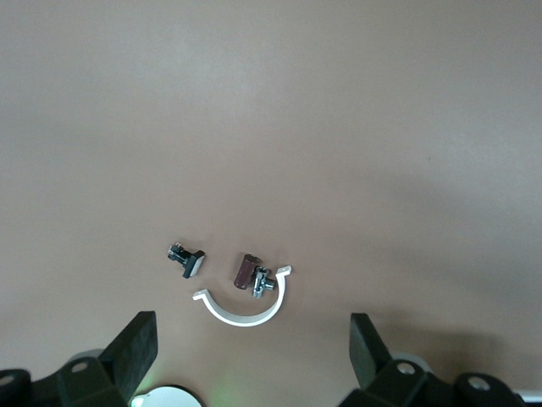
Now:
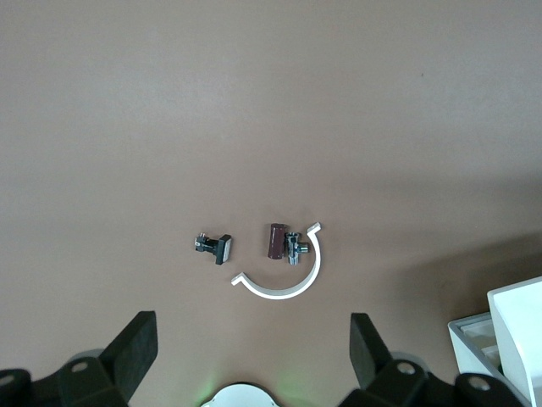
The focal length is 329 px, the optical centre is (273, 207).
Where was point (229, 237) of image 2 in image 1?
[203, 254]
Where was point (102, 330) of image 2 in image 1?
[61, 302]
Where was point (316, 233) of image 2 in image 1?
[285, 276]
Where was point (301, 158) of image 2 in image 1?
[290, 202]
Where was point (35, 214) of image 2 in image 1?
[24, 178]
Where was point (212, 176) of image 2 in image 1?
[201, 193]
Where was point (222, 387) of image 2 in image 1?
[159, 386]
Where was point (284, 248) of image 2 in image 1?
[250, 280]
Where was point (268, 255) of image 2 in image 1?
[234, 282]
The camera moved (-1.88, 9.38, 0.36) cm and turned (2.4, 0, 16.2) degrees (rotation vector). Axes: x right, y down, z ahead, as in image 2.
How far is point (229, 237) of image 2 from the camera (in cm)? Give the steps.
In image 1: (203, 254)
Lens distortion: small
With the camera's turn undone = (203, 254) rotated by (-2.4, 0, -16.2) degrees = (220, 286)
Parallax in y = 286 - 237 = 49 px
Pixels from centre = 286 - 207 = 79 px
Depth = (focal length * move down - pixels from centre * move ahead) / parallax = (329 * 9.38 - 79 * 0.36) / 49 = (3086.02 - 28.44) / 49 = 3057.58 / 49 = 62.4 cm
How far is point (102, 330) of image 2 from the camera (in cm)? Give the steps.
In image 1: (61, 302)
Lens distortion: small
With the camera's turn undone = (61, 302) rotated by (-2.4, 0, -16.2) degrees = (95, 374)
Parallax in y = 374 - 330 = 44 px
Pixels from centre = 374 - 207 = 167 px
Depth = (focal length * move down - pixels from centre * move ahead) / parallax = (329 * 9.38 - 167 * 0.36) / 44 = (3086.02 - 60.12) / 44 = 3025.9 / 44 = 68.8 cm
